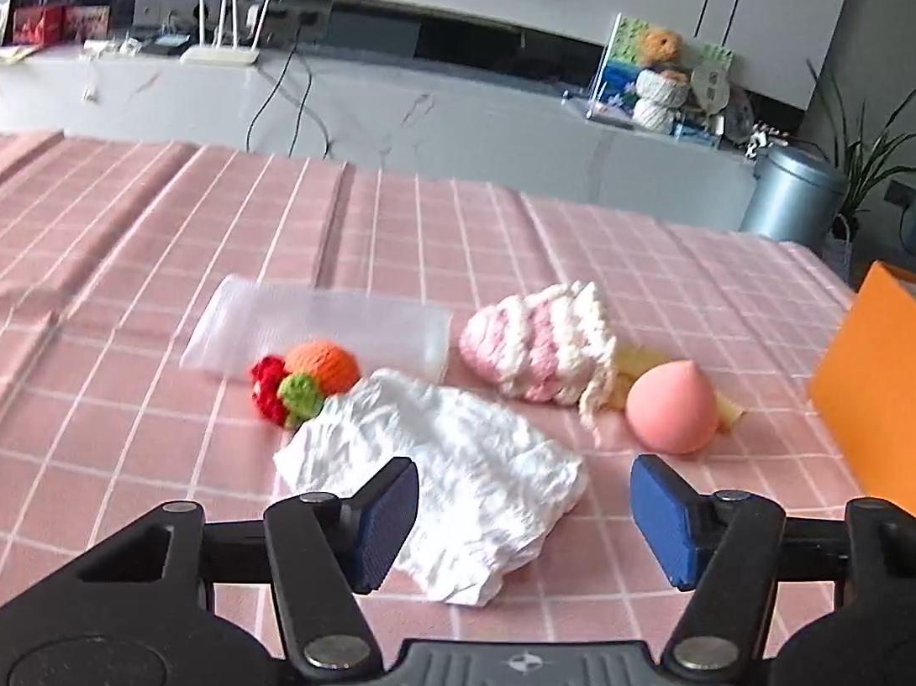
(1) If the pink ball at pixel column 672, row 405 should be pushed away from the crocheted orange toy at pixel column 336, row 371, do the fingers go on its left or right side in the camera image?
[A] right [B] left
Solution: B
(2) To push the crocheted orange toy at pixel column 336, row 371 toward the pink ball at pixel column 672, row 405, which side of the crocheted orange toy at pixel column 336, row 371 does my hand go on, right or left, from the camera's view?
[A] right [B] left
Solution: B
